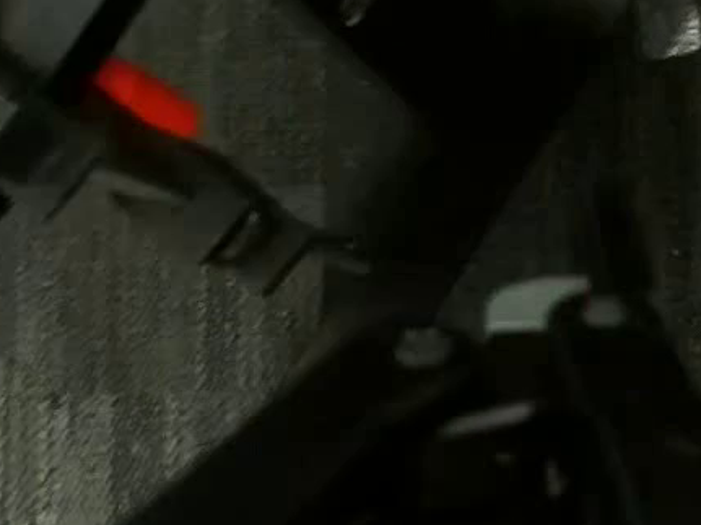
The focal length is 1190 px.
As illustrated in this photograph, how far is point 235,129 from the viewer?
94.5 centimetres

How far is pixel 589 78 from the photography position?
880 mm

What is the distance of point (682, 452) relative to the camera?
0.09m

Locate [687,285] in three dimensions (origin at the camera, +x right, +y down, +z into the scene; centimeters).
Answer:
(24.0, 1.7, 83.0)

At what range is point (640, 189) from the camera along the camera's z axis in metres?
0.85

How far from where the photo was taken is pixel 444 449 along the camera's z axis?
108mm

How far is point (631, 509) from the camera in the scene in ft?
0.27

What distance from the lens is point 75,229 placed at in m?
0.98

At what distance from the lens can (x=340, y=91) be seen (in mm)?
919

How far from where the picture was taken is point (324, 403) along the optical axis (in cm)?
10.7
